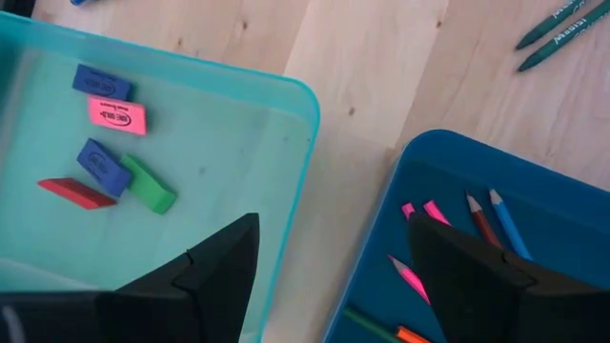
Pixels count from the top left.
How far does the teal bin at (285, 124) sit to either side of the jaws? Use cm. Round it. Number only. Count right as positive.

-3

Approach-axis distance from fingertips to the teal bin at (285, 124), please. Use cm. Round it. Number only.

13

